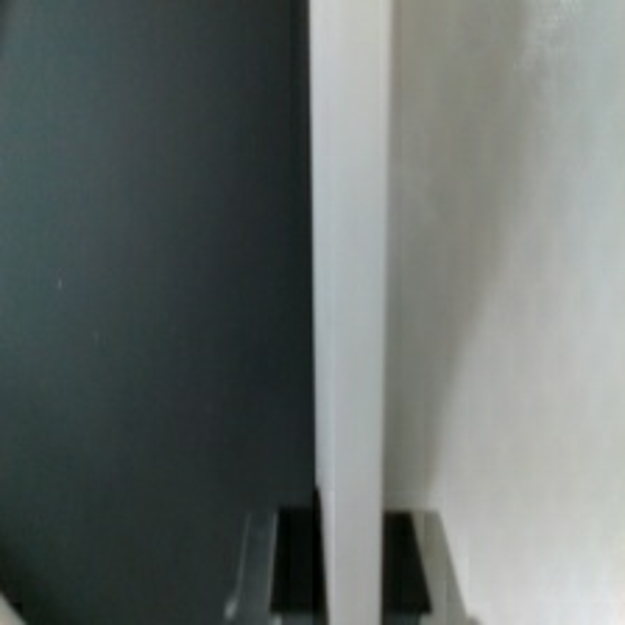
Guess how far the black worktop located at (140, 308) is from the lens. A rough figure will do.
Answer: Approx. 5 in
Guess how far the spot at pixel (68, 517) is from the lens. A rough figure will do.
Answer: Approx. 6 in
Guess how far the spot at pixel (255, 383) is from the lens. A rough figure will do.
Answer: Approx. 5 in
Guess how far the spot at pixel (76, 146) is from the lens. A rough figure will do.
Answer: Approx. 5 in
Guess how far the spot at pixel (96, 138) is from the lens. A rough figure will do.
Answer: Approx. 5 in
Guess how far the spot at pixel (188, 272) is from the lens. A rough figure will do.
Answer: Approx. 5 in
